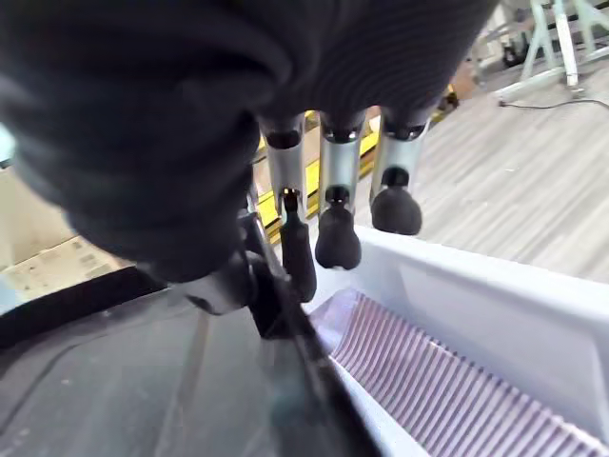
(1) Next: the spot at pixel (590, 180) or the spot at pixel (360, 19), which is closer to the camera? Use a full sentence.
Solution: Of the spot at pixel (590, 180) and the spot at pixel (360, 19), the one in front from the camera's view is the spot at pixel (360, 19).
(2) For this photo, is the spot at pixel (471, 393) or the spot at pixel (480, 170) closer to the camera? Use a full sentence.
Solution: Of the spot at pixel (471, 393) and the spot at pixel (480, 170), the camera is closer to the spot at pixel (471, 393).
(3) Which is the more faraway one, the spot at pixel (249, 270) or the spot at pixel (580, 69)? Use a full sentence.
Solution: As for the spot at pixel (249, 270) and the spot at pixel (580, 69), the farther away is the spot at pixel (580, 69).
